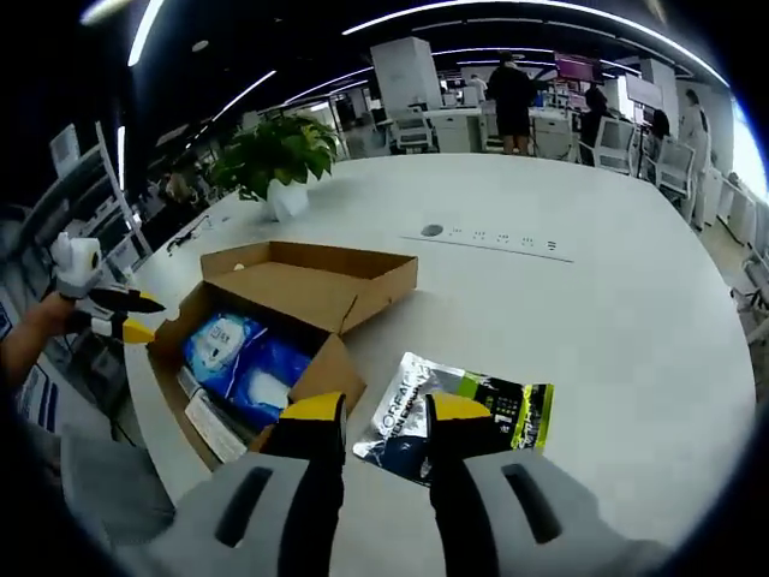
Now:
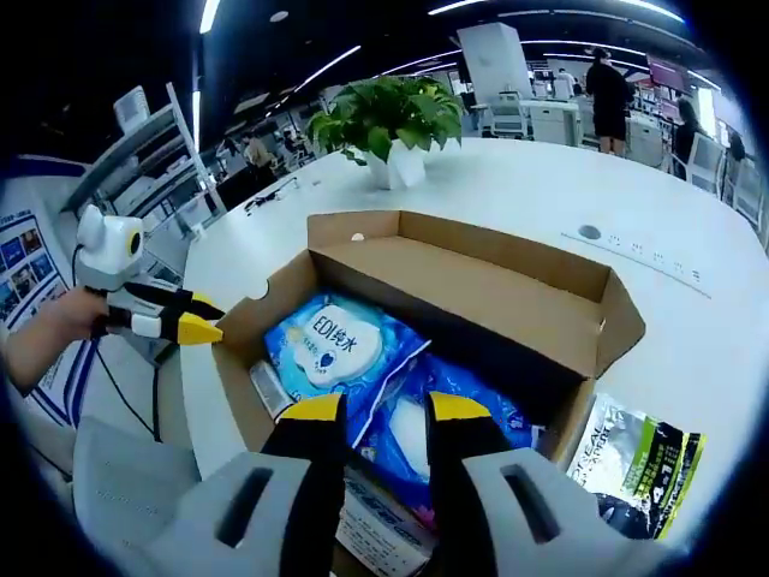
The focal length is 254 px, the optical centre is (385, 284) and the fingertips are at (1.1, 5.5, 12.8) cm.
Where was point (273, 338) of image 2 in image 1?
[187, 347]
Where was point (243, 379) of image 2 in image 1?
[171, 379]
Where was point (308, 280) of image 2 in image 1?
[205, 303]
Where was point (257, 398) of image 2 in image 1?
[181, 391]
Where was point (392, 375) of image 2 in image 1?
[243, 351]
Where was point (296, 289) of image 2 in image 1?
[198, 310]
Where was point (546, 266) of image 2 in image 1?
[364, 267]
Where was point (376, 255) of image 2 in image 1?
[247, 279]
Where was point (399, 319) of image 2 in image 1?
[254, 319]
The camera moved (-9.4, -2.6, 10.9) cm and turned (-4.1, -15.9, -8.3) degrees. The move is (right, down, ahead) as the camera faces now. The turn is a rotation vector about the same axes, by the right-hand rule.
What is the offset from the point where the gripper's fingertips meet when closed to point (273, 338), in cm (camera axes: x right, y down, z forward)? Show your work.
Same point in image 1: (187, 347)
Lens distortion: too large to triangulate
Estimated depth ≈ 26.6 cm
Right of the camera ≈ -12.8 cm
Down from the camera ≈ 6.2 cm
From the fingertips = (right, down, depth) - fingertips = (-12.8, 6.2, 26.6) - (1.1, 5.5, 12.8) = (-13.9, 0.7, 13.8) cm
Between the fingers? no
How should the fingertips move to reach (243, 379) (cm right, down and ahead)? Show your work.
Same point in image 1: (171, 379)
Lens distortion: too large to triangulate
Estimated depth ≈ 21.3 cm
Right of the camera ≈ -14.2 cm
Down from the camera ≈ 9.6 cm
From the fingertips = (right, down, depth) - fingertips = (-14.2, 9.6, 21.3) - (1.1, 5.5, 12.8) = (-15.3, 4.1, 8.5) cm
Between the fingers? no
